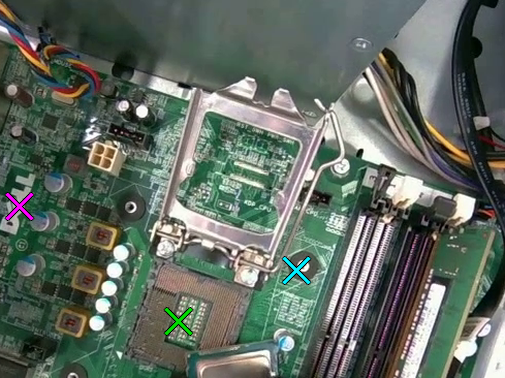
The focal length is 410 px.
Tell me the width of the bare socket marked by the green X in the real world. 4.2 cm
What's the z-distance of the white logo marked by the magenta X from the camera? 17.2 cm
